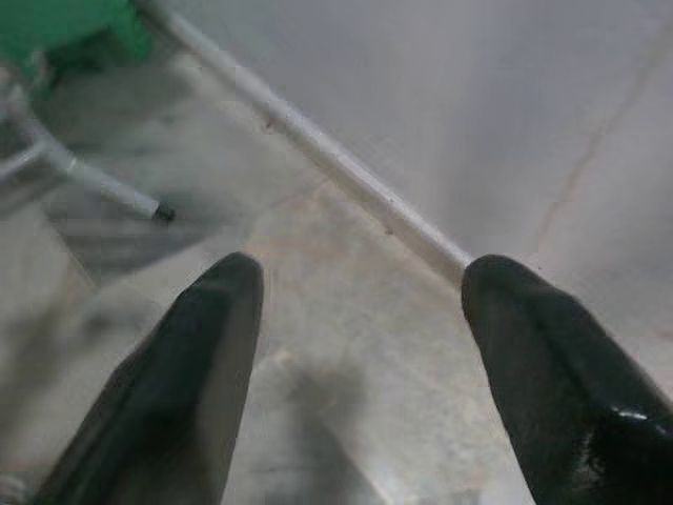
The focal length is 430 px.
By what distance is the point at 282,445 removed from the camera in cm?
68.7

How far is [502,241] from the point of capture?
2.067ft

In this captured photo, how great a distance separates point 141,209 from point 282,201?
28.4 cm

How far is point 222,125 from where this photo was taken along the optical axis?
101.3cm

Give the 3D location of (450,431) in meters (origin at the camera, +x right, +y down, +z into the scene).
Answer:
(0.179, 0.292, 0.680)

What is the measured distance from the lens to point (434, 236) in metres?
0.758

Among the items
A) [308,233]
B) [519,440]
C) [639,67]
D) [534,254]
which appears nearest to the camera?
[519,440]

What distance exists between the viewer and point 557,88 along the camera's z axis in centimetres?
40.7

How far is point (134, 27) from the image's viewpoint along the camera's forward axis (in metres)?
1.095

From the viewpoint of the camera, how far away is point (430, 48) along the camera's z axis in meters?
0.501

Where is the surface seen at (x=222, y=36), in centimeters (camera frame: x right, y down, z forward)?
(-25.5, -46.7, 93.7)

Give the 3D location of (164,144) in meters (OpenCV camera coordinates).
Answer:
(-0.405, -0.242, 0.994)

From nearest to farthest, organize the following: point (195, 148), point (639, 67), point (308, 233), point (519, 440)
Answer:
point (519, 440)
point (639, 67)
point (308, 233)
point (195, 148)

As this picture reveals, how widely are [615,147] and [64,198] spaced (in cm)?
101.5

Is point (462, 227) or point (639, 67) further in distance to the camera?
point (462, 227)

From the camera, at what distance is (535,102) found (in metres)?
0.437

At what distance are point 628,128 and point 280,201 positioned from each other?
2.124ft

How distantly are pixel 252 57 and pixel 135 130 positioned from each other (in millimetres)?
355

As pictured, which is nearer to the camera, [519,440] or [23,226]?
[519,440]

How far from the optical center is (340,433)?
0.689 meters

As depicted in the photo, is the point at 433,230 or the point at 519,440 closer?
the point at 519,440

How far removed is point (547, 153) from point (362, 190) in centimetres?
43.0

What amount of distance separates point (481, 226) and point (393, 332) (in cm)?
24.5
